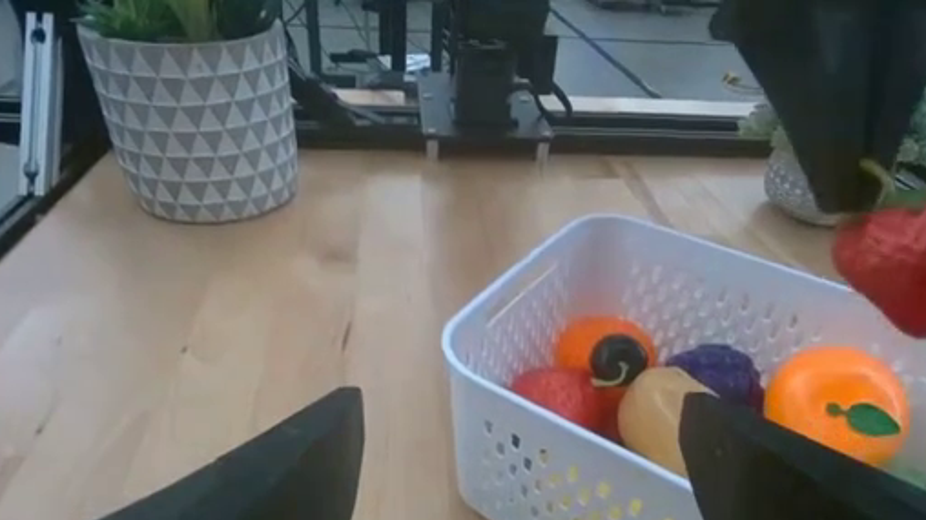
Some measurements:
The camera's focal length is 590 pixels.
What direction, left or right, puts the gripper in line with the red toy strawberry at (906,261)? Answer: Easy: right.
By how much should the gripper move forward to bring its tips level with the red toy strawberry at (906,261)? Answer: 2.0 in.
